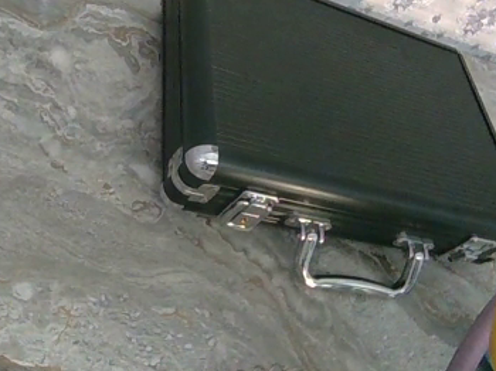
Find: distance between gripper tips and the metal handle at column 312, row 235.
[1] 0.292m
[2] 0.186m
Answer: 1
